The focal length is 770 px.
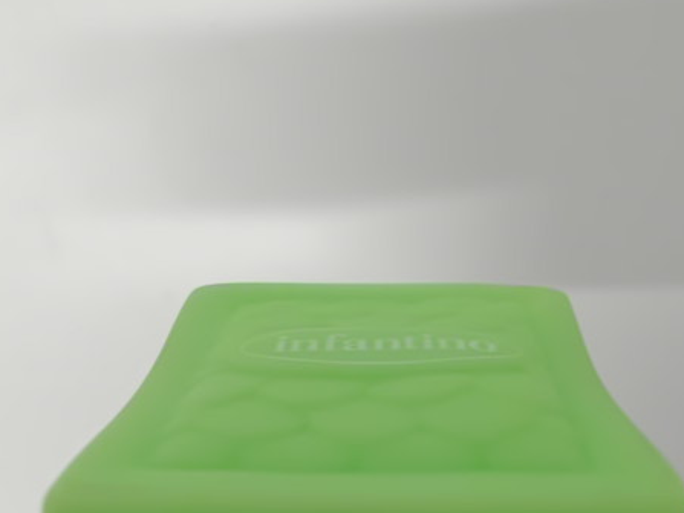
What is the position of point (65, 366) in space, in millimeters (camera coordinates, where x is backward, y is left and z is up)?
(-230, 80, -32)

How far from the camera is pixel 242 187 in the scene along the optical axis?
21.2 cm

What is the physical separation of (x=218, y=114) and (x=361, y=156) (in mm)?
39

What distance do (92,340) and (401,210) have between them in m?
0.096

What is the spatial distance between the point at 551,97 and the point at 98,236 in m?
0.128

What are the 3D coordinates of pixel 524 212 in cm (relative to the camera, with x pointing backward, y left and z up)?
(-20.9, -5.0, 1.2)

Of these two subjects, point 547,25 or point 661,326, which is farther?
point 661,326

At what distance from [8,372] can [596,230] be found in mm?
172

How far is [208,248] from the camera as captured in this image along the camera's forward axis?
0.714 ft

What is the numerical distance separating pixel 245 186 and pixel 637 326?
0.384ft

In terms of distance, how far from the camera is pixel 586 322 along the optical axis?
0.218 metres

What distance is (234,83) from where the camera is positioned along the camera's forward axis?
205mm

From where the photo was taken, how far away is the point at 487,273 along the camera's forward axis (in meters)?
0.215

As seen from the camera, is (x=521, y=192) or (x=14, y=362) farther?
(x=14, y=362)

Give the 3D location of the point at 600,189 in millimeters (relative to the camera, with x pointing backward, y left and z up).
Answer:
(-206, -70, 18)

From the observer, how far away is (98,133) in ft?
0.690

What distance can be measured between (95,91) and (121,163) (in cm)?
1.9

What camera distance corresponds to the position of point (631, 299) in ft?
0.705

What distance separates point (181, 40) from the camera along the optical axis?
0.664 ft

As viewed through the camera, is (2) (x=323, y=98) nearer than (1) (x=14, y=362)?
Yes

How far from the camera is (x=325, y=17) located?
0.650 ft
